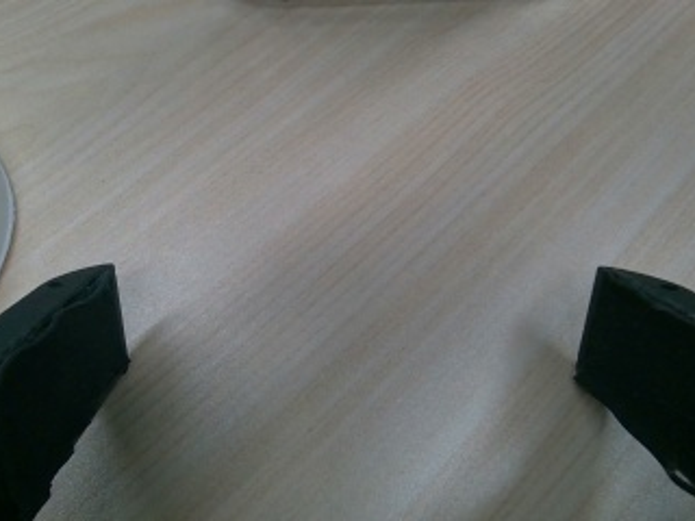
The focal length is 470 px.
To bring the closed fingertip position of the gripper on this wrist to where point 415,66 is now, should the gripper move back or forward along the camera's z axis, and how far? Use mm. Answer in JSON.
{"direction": "forward", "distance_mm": 24}

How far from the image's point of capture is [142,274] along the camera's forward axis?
104 mm

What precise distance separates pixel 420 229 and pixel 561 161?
43 millimetres

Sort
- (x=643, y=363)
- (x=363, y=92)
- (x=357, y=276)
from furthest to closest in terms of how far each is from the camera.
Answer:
(x=363, y=92) → (x=357, y=276) → (x=643, y=363)

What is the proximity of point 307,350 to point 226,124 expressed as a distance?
6.5 centimetres

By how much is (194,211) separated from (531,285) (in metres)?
0.080

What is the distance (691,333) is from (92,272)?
9.2cm

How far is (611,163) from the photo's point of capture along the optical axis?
0.126m

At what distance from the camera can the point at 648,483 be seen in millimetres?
93

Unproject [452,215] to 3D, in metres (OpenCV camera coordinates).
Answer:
(0.025, -0.011, 0.116)

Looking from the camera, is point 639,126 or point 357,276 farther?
point 639,126

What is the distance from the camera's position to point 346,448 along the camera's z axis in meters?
0.092

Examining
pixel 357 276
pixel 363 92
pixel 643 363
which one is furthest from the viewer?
pixel 363 92

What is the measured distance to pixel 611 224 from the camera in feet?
0.387

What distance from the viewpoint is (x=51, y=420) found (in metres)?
0.061

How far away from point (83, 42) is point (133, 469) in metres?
0.122

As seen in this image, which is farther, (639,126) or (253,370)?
(639,126)

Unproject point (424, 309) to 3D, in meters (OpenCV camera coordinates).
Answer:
(0.017, 0.011, 0.105)

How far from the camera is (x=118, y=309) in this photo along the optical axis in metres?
0.079

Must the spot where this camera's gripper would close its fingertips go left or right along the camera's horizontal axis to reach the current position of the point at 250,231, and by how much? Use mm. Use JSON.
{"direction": "left", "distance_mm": 23}

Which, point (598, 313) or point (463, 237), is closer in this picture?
point (598, 313)

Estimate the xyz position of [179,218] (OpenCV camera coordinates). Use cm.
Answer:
(-4.1, -1.0, 11.1)

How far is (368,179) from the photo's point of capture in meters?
0.119

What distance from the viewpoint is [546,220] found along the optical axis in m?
0.117

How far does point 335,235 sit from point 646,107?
0.095 meters

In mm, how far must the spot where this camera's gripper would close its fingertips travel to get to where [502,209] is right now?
43

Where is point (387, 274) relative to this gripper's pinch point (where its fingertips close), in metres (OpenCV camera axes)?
(0.009, -0.004, -0.006)
